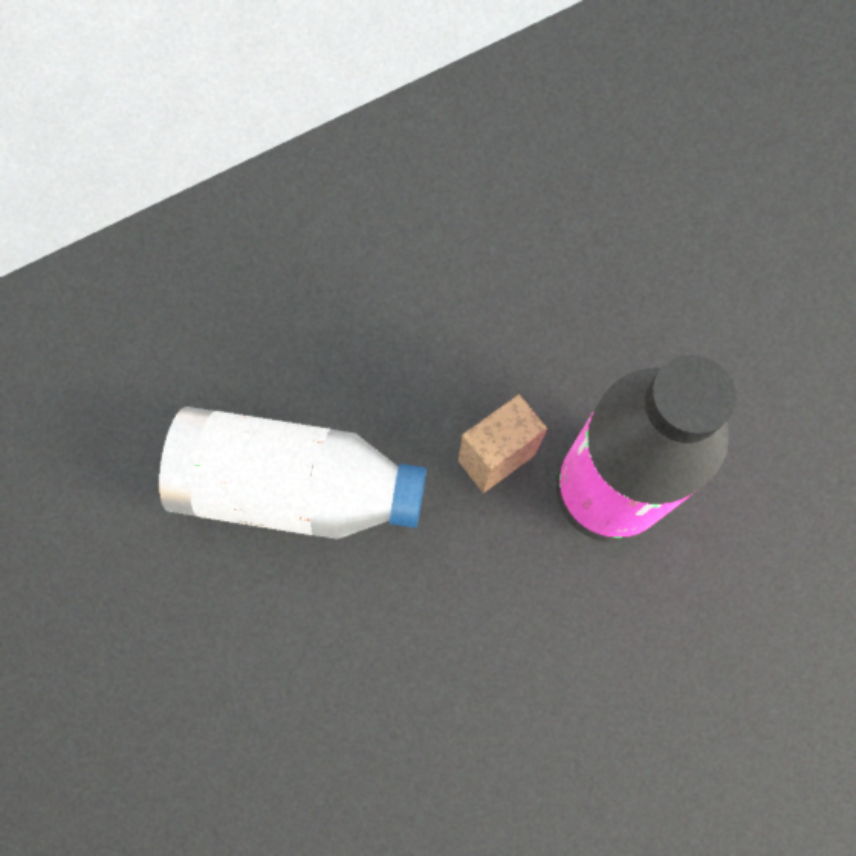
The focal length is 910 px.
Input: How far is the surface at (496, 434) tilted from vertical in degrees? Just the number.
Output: 90
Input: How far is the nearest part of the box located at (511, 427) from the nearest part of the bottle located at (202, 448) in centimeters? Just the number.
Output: 2.0
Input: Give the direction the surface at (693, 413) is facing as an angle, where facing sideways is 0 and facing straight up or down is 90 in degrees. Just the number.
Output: 90
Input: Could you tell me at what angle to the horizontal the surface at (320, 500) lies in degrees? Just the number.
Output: 32
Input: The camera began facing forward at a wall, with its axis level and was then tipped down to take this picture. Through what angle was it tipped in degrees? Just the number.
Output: 73
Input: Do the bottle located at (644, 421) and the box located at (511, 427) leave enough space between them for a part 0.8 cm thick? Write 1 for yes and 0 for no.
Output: 1
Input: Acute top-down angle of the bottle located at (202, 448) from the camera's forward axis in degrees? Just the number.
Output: 83
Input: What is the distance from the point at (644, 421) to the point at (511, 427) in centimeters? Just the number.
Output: 9.6
